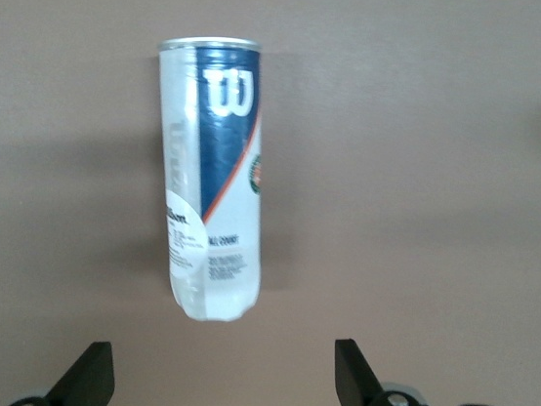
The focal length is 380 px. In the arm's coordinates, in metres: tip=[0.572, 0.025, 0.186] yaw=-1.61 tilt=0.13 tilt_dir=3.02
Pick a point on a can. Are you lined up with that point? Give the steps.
Can: pixel (209, 73)
Spot straight below the gripper: (234, 255)
Error right in the image ≈ -0.013 m
Error up in the image ≈ 0.124 m
Image right, in the arm's axes = (cos(yaw), sin(yaw)) = (cos(-1.61), sin(-1.61)) = (-0.039, -0.999)
Image up, in the arm's axes = (-sin(yaw), cos(yaw)) = (0.999, -0.039)
Move = error right · image right + error up · image up = -0.013 · (-0.039, -0.999) + 0.124 · (0.999, -0.039) = (0.124, 0.008) m
New position = tip + move = (0.572, 0.025) + (0.124, 0.008) = (0.696, 0.033) m
Length of the move = √(0.124² + 0.008²) = 0.124 m
Lined up (within 0.02 m)? 0.124 ≥ 0.02, so no
